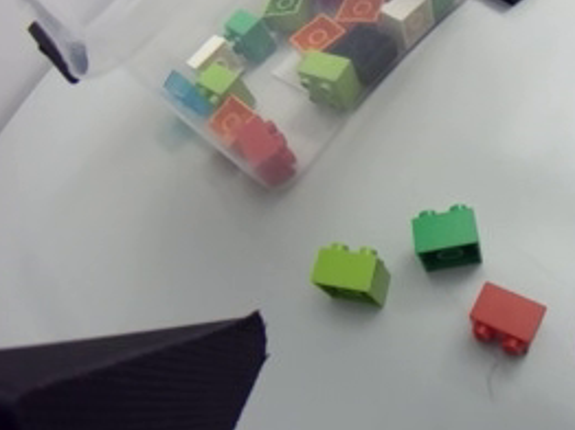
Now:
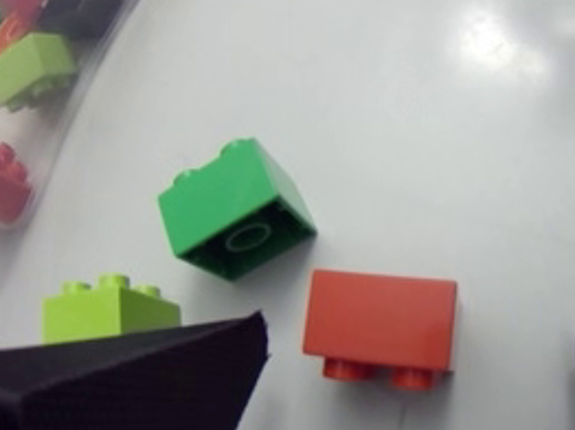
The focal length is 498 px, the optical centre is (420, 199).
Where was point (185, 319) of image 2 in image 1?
[391, 282]
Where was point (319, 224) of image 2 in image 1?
[483, 257]
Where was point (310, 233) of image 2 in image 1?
[479, 261]
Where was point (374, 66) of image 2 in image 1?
[537, 179]
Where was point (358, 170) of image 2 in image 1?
[512, 235]
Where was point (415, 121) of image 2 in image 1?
[550, 219]
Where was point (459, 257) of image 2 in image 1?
[549, 298]
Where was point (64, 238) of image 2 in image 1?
[316, 209]
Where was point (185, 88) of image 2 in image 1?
[421, 148]
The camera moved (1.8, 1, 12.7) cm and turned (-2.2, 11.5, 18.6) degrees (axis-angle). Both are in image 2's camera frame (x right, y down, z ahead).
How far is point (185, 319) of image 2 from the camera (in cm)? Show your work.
In image 1: (391, 282)
Lens distortion: too large to triangulate
Depth by eye ≈ 13.8 cm
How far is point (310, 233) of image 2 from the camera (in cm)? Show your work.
In image 1: (479, 261)
Lens distortion: small
Without the rotation = (479, 261) rotated by (2.2, -11.5, -18.6) degrees = (394, 236)
Disparity in x = 394 − 310 = 84 px
Pixels from centre = 394 − 420 = -26 px
Depth = (focal length × move right − pixels from centre × move ahead) / disparity = (498 × 1.8 − (-26) × 12.7) / 84 = (896.4 − (-330.2)) / 84 = 1226.6 / 84 = 14.6 cm
